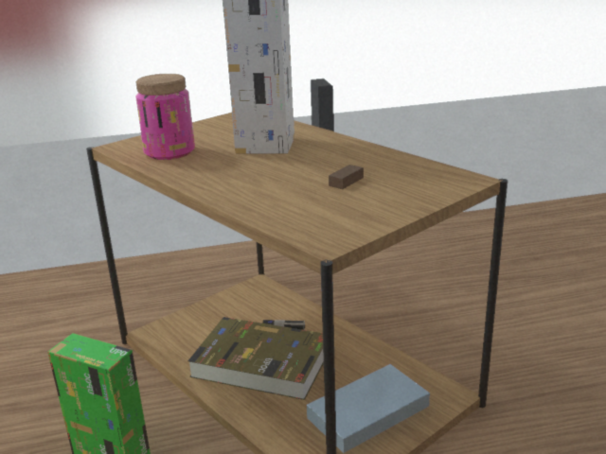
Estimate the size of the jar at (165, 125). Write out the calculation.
Actual size ≈ 10.8 cm
Edge pixels: (159, 74), (170, 158)
Apparent size = √((170 − 159)² + (158 − 74)²) = 85 px
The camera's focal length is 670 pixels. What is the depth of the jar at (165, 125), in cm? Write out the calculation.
Depth = focal length × actual size / apparent size = 670 × 10.8 / 85 = 85.1 cm
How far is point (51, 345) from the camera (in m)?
1.07
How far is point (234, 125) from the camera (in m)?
0.87
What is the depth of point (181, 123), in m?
0.86
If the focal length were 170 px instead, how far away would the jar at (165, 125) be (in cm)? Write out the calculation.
Depth = focal length × actual size / apparent size = 170 × 10.8 / 85 = 21.6 cm
